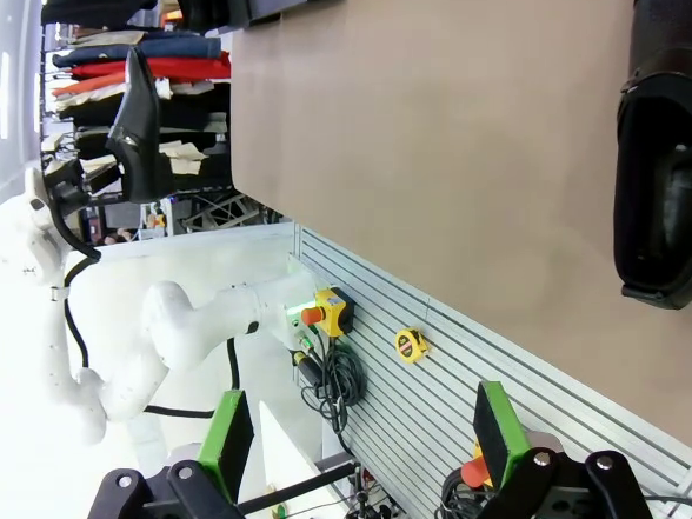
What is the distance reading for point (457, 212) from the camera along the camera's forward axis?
1.406ft

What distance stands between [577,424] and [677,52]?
1.516ft

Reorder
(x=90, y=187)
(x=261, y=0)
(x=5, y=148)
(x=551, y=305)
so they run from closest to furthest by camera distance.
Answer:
(x=551, y=305) < (x=261, y=0) < (x=90, y=187) < (x=5, y=148)

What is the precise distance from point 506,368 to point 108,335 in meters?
1.732

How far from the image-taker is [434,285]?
1.557ft

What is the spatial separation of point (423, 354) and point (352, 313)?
0.774 ft

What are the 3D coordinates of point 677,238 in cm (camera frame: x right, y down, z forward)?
(17.1, -1.2, 17.4)

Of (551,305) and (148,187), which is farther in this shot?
(148,187)

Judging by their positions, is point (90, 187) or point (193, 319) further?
point (193, 319)

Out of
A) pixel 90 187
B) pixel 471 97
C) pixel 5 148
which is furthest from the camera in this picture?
pixel 5 148

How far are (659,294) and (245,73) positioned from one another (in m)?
0.916

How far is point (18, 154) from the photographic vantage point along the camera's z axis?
11.471ft

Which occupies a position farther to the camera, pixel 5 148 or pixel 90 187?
pixel 5 148

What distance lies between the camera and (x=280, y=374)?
5.820 ft

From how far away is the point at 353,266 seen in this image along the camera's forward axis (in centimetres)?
88.5

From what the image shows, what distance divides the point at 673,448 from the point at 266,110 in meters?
0.864

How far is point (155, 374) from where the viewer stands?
827 mm

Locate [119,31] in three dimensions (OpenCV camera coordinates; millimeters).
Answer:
(-968, -977, 1460)

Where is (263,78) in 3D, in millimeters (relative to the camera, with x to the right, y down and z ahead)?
(-169, -368, 804)

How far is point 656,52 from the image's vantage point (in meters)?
0.171

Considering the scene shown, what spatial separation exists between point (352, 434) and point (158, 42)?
5.360ft

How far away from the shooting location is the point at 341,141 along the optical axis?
594 millimetres

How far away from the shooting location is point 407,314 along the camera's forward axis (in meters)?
0.751
